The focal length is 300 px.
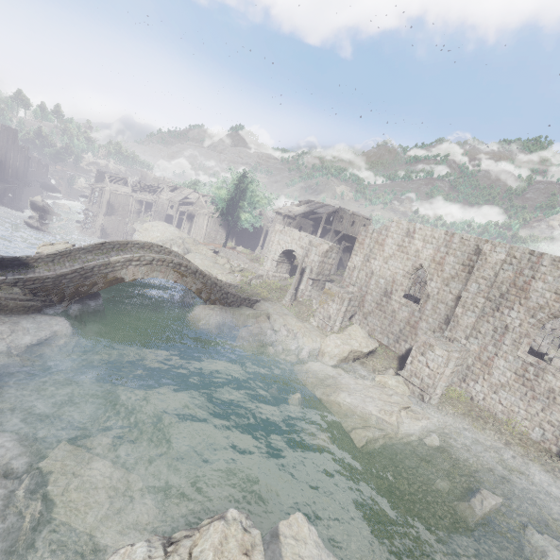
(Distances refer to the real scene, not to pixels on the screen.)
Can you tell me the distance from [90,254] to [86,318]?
515 centimetres

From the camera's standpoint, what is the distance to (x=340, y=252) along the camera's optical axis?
4194 centimetres

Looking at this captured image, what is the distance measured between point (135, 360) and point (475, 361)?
68.2ft

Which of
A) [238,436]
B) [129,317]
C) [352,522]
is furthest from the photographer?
[129,317]

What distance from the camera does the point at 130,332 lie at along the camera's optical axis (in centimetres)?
1997

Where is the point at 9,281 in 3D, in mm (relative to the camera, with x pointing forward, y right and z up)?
(16229, -14652, -88)

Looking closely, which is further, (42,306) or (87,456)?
(42,306)

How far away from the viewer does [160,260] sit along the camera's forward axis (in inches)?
829

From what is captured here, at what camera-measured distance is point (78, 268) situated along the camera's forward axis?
1803 centimetres

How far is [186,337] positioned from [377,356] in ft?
46.2

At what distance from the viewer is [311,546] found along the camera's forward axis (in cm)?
873

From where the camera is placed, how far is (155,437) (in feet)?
41.1

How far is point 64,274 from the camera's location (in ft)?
58.1

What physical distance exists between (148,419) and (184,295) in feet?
48.2

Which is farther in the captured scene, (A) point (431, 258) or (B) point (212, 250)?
(B) point (212, 250)

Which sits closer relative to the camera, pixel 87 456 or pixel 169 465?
pixel 87 456

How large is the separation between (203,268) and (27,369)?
21.3 m

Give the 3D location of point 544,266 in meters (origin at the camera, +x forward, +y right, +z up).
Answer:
(17.29, 14.98, 0.77)

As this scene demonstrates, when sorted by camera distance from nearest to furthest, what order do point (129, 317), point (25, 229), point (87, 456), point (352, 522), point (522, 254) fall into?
point (87, 456)
point (352, 522)
point (522, 254)
point (129, 317)
point (25, 229)

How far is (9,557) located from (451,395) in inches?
841

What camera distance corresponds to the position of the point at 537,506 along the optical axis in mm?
13266

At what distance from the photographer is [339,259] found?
45.6m

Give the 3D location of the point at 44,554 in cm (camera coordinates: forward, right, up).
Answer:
(774, -603, -704)
